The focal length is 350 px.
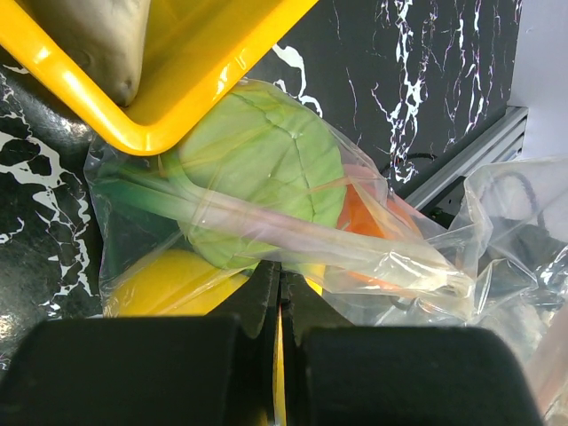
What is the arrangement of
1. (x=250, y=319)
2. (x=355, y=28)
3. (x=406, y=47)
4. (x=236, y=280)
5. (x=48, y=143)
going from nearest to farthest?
(x=250, y=319)
(x=236, y=280)
(x=48, y=143)
(x=355, y=28)
(x=406, y=47)

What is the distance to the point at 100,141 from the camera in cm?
17.8

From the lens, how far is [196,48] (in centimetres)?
16.8

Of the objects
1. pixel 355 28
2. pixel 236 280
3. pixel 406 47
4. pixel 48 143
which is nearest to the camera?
pixel 236 280

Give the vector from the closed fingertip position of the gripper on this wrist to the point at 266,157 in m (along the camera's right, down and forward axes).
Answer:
(-0.006, -0.044, -0.006)

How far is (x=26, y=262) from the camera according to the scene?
0.177 meters

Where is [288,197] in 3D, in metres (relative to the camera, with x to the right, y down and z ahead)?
(0.001, -0.008, 0.141)

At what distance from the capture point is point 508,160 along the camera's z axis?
58.1cm

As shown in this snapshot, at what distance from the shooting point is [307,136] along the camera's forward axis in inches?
6.01

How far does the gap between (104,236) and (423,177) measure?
1.158 ft

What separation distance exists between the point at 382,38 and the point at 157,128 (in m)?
0.237

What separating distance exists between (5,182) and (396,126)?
0.315 meters

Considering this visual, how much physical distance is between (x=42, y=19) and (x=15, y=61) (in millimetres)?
36

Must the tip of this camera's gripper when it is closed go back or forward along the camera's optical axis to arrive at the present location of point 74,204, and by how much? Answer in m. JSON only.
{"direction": "forward", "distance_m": 0.034}

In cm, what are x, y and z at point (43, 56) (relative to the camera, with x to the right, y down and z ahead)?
(-7.7, -5.1, 10.9)

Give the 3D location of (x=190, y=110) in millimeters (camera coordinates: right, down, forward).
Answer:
(-40, -44, 144)

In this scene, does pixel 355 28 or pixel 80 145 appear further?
pixel 355 28

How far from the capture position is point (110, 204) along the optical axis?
175mm

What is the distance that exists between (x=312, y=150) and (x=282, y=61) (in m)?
0.117

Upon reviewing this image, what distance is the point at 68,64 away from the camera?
114mm

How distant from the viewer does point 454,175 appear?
1.515ft

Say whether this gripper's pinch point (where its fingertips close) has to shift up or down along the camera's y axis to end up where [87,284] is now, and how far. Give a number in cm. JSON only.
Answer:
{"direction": "down", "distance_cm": 2.1}

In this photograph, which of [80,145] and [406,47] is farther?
[406,47]

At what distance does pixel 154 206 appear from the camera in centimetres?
15.0

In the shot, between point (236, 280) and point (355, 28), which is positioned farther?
point (355, 28)

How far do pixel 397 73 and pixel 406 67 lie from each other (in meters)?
0.015

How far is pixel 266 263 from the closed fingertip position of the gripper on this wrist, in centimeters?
2.6
